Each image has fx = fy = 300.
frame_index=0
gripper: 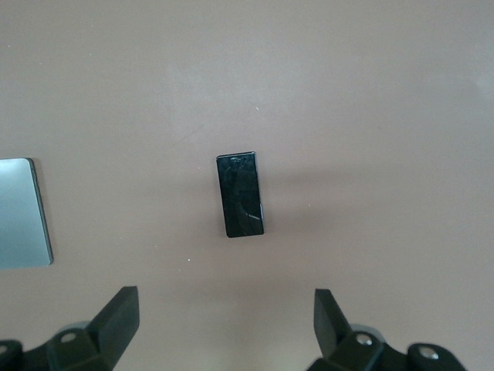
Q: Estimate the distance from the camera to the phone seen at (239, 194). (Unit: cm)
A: The scene depth at the phone seen at (239, 194) is 55.4 cm.
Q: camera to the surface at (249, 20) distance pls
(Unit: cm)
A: The depth of the surface at (249, 20) is 50.4 cm.
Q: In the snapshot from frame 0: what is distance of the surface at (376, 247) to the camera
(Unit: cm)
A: The surface at (376, 247) lies at roughly 58.1 cm from the camera.
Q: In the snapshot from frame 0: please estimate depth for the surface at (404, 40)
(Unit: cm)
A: The distance between the camera and the surface at (404, 40) comes out to 50.9 cm.
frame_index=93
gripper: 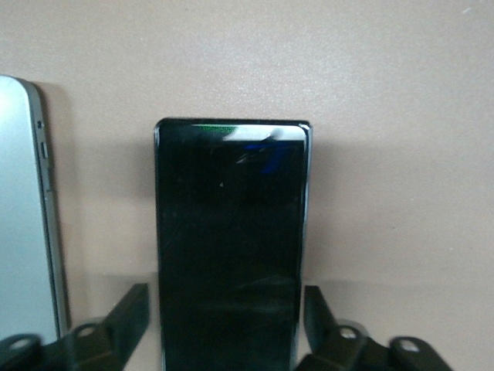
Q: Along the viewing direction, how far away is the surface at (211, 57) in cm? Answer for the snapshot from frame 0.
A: The camera sees the surface at (211, 57) at a depth of 51.6 cm.
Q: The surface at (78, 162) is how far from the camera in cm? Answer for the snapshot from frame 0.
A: The image puts the surface at (78, 162) at a depth of 55.2 cm.
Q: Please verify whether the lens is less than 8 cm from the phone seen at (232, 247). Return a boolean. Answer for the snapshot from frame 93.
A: false
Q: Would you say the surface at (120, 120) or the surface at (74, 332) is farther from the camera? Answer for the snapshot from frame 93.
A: Depth comparison of the surface at (120, 120) and the surface at (74, 332): the farther is the surface at (120, 120).
